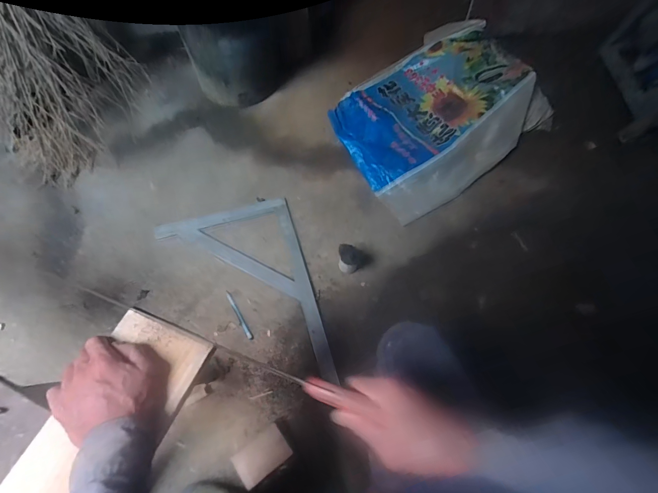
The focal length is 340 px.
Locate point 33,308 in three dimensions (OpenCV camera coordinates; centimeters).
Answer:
(-80.2, 16.9, 92.8)

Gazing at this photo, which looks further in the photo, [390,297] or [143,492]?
[390,297]

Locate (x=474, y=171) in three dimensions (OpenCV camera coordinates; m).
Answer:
(0.470, -0.244, 1.108)

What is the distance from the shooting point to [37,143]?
103.0cm

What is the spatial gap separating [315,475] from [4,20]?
54.55 inches

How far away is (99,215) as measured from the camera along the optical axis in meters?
1.02

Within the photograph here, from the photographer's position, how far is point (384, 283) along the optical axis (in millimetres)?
1000

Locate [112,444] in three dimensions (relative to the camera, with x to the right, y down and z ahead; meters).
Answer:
(-0.211, 0.194, 0.334)

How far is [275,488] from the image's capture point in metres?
0.78

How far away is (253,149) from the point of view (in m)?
1.14

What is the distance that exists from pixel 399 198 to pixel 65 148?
1.04 meters

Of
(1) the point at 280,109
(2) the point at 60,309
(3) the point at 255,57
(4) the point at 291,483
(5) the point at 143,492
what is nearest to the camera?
(5) the point at 143,492

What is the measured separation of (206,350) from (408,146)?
3.179 ft

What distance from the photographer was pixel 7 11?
34.57 inches

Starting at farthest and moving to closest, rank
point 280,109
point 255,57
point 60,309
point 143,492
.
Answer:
point 280,109
point 255,57
point 60,309
point 143,492

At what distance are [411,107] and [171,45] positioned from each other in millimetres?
925

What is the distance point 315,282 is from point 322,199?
0.27 m

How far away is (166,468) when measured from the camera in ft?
2.56

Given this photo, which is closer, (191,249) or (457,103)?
(191,249)

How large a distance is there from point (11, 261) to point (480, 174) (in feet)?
4.66

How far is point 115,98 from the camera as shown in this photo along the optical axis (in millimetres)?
1076

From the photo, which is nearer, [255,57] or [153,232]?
[153,232]

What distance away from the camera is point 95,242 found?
99.6 cm
